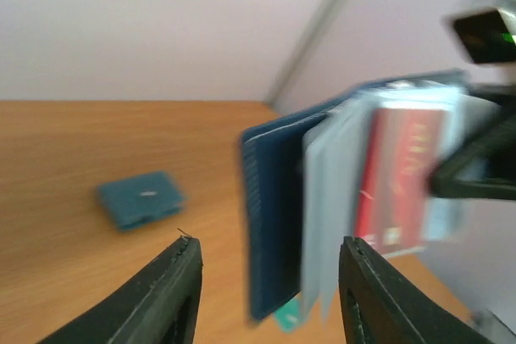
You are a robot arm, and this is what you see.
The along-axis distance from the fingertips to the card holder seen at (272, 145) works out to 5.0 cm.
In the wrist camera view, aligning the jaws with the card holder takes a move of 0.0 cm right and 1.0 cm up.
